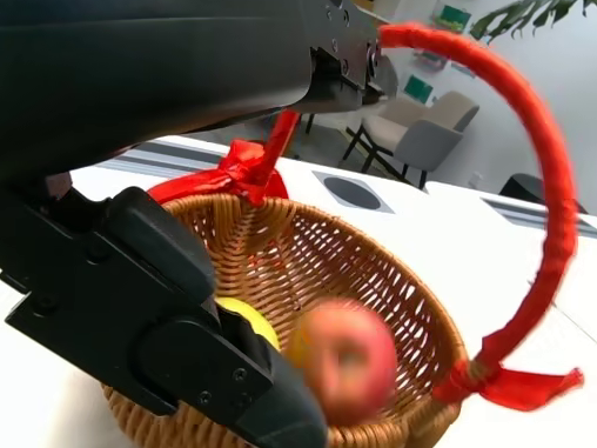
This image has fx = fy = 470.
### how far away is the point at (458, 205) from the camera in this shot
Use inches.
29.4 inches

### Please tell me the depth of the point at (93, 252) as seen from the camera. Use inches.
3.4 inches

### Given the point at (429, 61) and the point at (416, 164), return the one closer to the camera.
the point at (416, 164)

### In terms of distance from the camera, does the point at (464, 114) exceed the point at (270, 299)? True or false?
true

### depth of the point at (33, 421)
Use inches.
8.8 inches

